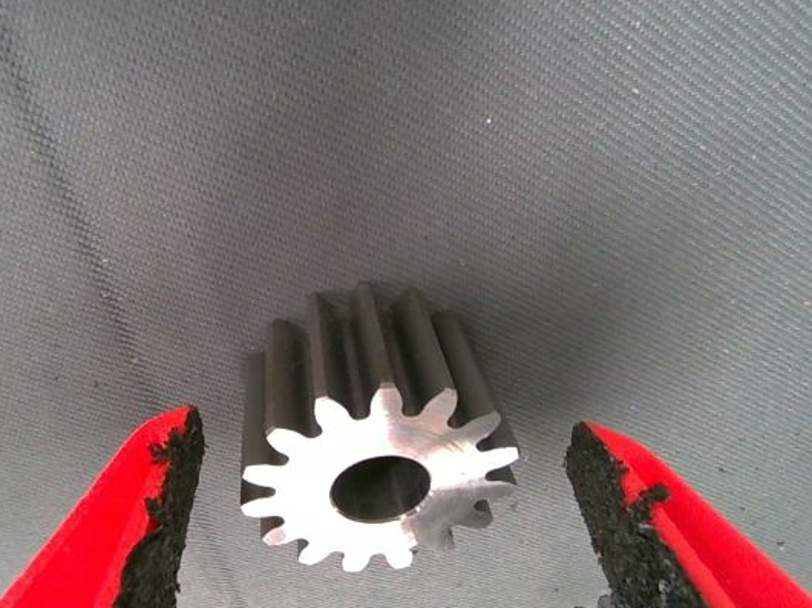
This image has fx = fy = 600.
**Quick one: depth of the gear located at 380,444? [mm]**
It's roughly 81 mm from the lens.

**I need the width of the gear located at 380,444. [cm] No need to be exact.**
Best guess: 4 cm.

